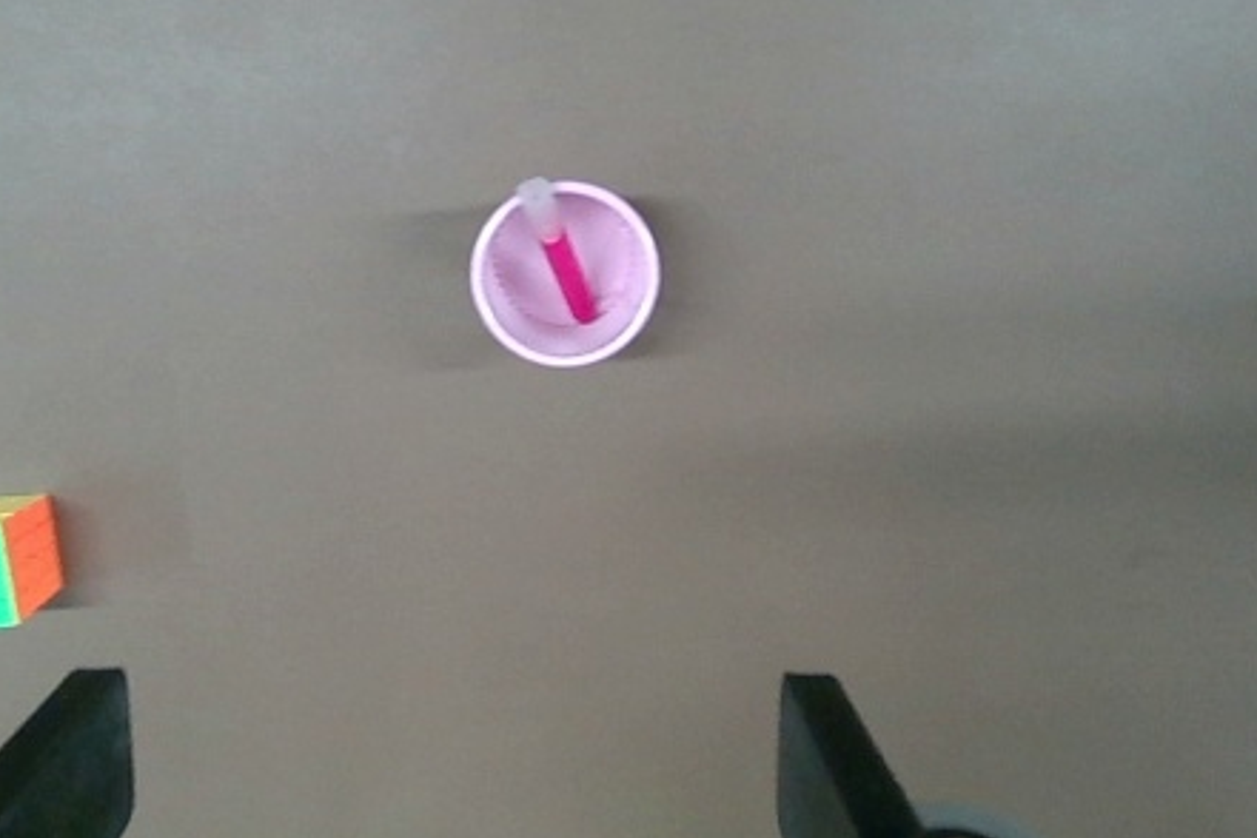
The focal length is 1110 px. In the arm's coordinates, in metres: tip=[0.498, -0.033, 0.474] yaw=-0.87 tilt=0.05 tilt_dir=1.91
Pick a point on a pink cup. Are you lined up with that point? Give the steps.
Pink cup: at (511, 320)
Going straight down, the gripper lands at: (549, 375)
Error right in the picture: about -0.017 m
Error up in the picture: about 0.035 m
Picture right, in the arm's axes = (cos(yaw), sin(yaw)) = (cos(-0.87), sin(-0.87)) = (0.645, -0.764)
Picture up, in the arm's axes = (-sin(yaw), cos(yaw)) = (0.764, 0.645)
Move = error right * picture right + error up * picture up = -0.017 * (0.645, -0.764) + 0.035 * (0.764, 0.645) = (0.016, 0.036) m
New position = tip + move = (0.498, -0.033) + (0.016, 0.036) = (0.514, 0.003) m
Distance to move = sqrt(0.016^2 + 0.036^2) = 0.039 m
Lined up (within 0.02 m)? 0.039 >= 0.02, so no
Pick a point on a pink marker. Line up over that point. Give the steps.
Pink marker: at (537, 198)
Going straight down, the gripper lands at: (549, 375)
Error right in the picture: about 0.000 m
Error up in the picture: about 0.097 m
Picture right, in the arm's axes = (cos(yaw), sin(yaw)) = (cos(-0.87), sin(-0.87)) = (0.645, -0.764)
Picture up, in the arm's axes = (-sin(yaw), cos(yaw)) = (0.764, 0.645)
Move = error right * picture right + error up * picture up = 0.000 * (0.645, -0.764) + 0.097 * (0.764, 0.645) = (0.074, 0.063) m
New position = tip + move = (0.498, -0.033) + (0.074, 0.063) = (0.572, 0.030) m
Distance to move = sqrt(0.074^2 + 0.063^2) = 0.097 m
Lined up before moving (within 0.02 m)? 0.097 >= 0.02, so no
